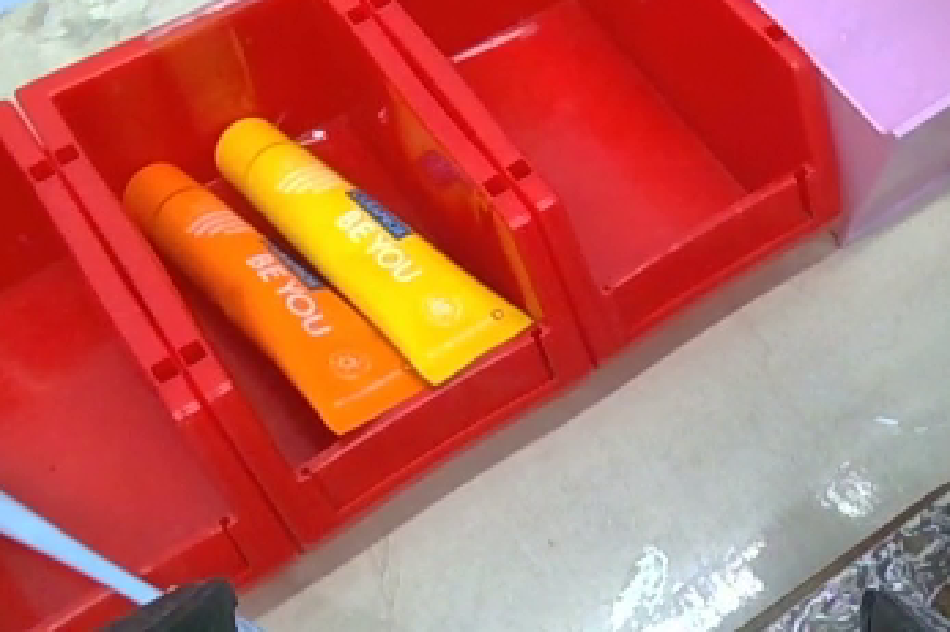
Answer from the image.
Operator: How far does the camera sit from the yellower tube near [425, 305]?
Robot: About 37.9 centimeters from the camera.
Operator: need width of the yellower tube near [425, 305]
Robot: Close to 3.6 centimeters.
